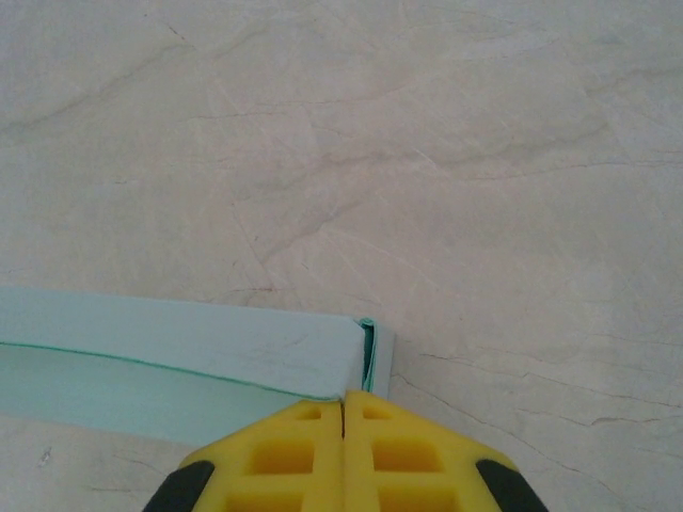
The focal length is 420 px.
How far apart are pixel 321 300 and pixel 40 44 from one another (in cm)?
29.5

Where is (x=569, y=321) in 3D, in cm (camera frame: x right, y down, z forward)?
(11.4, 3.1, 20.4)

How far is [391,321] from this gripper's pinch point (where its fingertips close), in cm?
12.9

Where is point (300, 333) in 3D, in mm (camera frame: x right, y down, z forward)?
(-10, 20, 111)

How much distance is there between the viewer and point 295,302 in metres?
0.23

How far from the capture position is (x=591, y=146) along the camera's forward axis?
0.727 ft

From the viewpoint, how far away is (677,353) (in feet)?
0.63

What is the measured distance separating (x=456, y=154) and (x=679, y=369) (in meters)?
0.15

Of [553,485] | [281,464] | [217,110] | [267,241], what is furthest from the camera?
[217,110]

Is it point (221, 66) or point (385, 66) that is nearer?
point (385, 66)

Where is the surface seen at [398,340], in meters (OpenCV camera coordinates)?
(0.032, 0.043, 0.216)

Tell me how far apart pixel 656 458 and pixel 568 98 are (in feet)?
0.60

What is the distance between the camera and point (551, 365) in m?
0.20

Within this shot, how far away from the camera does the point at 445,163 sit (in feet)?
0.77

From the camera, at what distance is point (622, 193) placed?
0.21 meters

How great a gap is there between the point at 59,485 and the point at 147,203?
0.549ft

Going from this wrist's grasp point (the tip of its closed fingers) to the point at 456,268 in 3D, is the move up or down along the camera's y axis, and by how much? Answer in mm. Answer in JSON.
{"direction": "up", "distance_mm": 29}

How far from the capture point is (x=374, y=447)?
0.07 meters

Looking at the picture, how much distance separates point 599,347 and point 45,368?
226mm

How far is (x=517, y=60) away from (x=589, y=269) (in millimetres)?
127

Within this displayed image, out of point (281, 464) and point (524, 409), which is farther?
point (524, 409)

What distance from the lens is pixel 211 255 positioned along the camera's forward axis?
246 mm

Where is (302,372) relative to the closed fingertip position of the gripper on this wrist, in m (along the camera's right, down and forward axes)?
(-0.010, -0.008, 0.007)

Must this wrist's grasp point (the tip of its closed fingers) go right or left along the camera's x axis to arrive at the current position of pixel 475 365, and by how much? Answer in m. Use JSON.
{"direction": "right", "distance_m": 0.067}

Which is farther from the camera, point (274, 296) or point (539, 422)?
point (274, 296)

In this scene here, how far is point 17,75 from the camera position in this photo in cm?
30.9

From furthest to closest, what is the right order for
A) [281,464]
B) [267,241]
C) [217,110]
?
[217,110] > [267,241] > [281,464]
